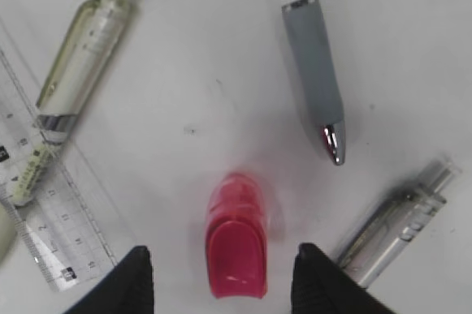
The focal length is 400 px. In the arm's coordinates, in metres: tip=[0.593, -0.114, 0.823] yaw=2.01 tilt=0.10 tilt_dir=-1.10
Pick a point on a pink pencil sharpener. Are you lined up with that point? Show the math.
Pink pencil sharpener: at (238, 238)
Spot straight below the gripper: (220, 253)
Error right in the image: about 0.006 m
Error up in the image: about 0.005 m
Image right, in the arm's axes = (cos(yaw), sin(yaw)) = (cos(2.01), sin(2.01)) = (-0.425, 0.905)
Image up, in the arm's axes = (-sin(yaw), cos(yaw)) = (-0.905, -0.425)
Move = error right * image right + error up * image up = 0.006 * (-0.425, 0.905) + 0.005 * (-0.905, -0.425) = (-0.007, 0.003) m
Target = tip + move = (0.593, -0.114) + (-0.007, 0.003) = (0.586, -0.111) m
Length of the move = sqrt((-0.007)^2 + 0.003^2) = 0.008 m
Lined up (within 0.02 m)? 0.008 < 0.02, so yes
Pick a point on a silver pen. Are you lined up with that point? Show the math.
Silver pen: at (393, 221)
Spot straight below the gripper: (220, 253)
Error right in the image: about 0.060 m
Error up in the image: about -0.002 m
Image right, in the arm's axes = (cos(yaw), sin(yaw)) = (cos(2.01), sin(2.01)) = (-0.425, 0.905)
Image up, in the arm's axes = (-sin(yaw), cos(yaw)) = (-0.905, -0.425)
Move = error right * image right + error up * image up = 0.060 * (-0.425, 0.905) + (-0.002) * (-0.905, -0.425) = (-0.024, 0.055) m
Target = tip + move = (0.593, -0.114) + (-0.024, 0.055) = (0.569, -0.059) m
Length of the move = sqrt((-0.024)^2 + 0.055^2) = 0.060 m
Lined up (within 0.02 m)? 0.060 >= 0.02, so no
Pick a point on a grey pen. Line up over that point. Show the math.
Grey pen: at (316, 66)
Spot straight below the gripper: (220, 253)
Error right in the image: about 0.028 m
Error up in the image: about 0.051 m
Image right, in the arm's axes = (cos(yaw), sin(yaw)) = (cos(2.01), sin(2.01)) = (-0.425, 0.905)
Image up, in the arm's axes = (-sin(yaw), cos(yaw)) = (-0.905, -0.425)
Move = error right * image right + error up * image up = 0.028 * (-0.425, 0.905) + 0.051 * (-0.905, -0.425) = (-0.058, 0.004) m
Target = tip + move = (0.593, -0.114) + (-0.058, 0.004) = (0.535, -0.110) m
Length of the move = sqrt((-0.058)^2 + 0.004^2) = 0.058 m
Lined up already (within 0.02 m)? 0.058 >= 0.02, so no
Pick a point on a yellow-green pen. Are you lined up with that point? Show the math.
Yellow-green pen: at (77, 66)
Spot straight below the gripper: (220, 253)
Error right in the image: about -0.051 m
Error up in the image: about 0.049 m
Image right, in the arm's axes = (cos(yaw), sin(yaw)) = (cos(2.01), sin(2.01)) = (-0.425, 0.905)
Image up, in the arm's axes = (-sin(yaw), cos(yaw)) = (-0.905, -0.425)
Move = error right * image right + error up * image up = -0.051 * (-0.425, 0.905) + 0.049 * (-0.905, -0.425) = (-0.023, -0.067) m
Target = tip + move = (0.593, -0.114) + (-0.023, -0.067) = (0.570, -0.181) m
Length of the move = sqrt((-0.023)^2 + (-0.067)^2) = 0.071 m
Lined up (within 0.02 m)? 0.071 >= 0.02, so no
